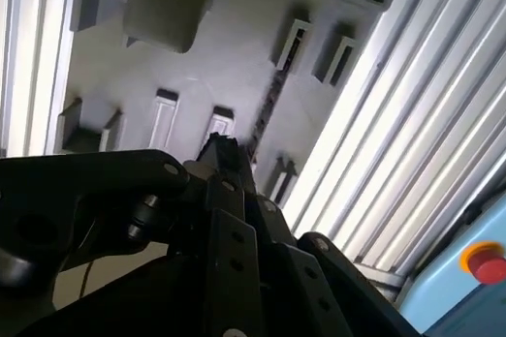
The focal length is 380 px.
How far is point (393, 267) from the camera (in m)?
0.391
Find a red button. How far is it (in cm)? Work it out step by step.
Pixel: (490, 267)
Endpoints: (476, 278), (501, 254)
Size in pixels = √((501 - 476)² + (278 - 254)²) = 35 px
True size ≈ 2.9 cm
Depth = focal length · true size / size in pixels = 380 · 2.9 / 35 = 31.5 cm
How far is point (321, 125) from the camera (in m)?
0.314
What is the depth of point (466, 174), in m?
0.338
